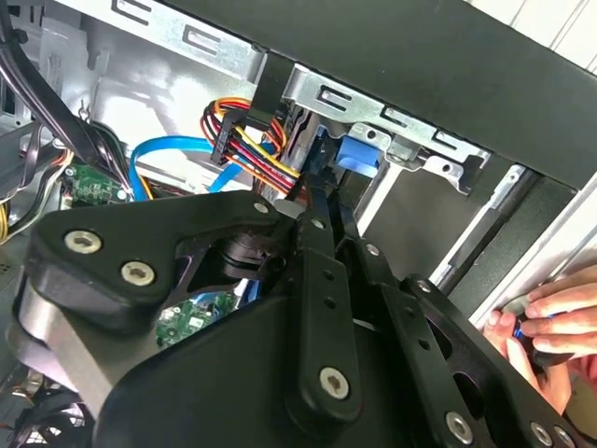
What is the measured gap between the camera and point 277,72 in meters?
0.123

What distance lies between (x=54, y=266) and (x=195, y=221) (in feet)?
0.109

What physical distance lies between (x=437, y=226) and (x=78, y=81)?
228 millimetres

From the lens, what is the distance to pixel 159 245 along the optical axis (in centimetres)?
7.8

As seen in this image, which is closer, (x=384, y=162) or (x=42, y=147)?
(x=384, y=162)

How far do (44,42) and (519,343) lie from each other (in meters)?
0.468

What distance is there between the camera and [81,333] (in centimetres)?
6.3

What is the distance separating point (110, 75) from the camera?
27.7cm

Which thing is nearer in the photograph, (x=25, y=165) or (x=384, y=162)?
(x=384, y=162)

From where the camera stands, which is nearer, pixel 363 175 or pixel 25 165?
pixel 363 175

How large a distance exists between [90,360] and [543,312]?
0.420 metres

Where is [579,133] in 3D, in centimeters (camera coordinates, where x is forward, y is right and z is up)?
(13.3, 10.3, 3.3)

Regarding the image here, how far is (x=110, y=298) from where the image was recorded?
63 mm

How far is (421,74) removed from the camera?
122 millimetres

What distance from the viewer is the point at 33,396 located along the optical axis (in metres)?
0.354

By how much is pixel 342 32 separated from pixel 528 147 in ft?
0.264

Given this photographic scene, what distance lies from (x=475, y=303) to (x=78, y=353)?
0.532 ft

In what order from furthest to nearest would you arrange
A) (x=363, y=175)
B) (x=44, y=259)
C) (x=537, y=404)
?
(x=363, y=175)
(x=537, y=404)
(x=44, y=259)

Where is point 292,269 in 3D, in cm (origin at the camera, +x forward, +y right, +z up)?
(9.4, -0.1, -1.2)

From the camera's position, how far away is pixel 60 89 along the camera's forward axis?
224mm

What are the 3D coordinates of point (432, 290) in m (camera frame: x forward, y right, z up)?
(0.119, 0.044, -0.022)

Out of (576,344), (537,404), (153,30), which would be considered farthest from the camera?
(576,344)

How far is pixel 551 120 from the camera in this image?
0.430ft
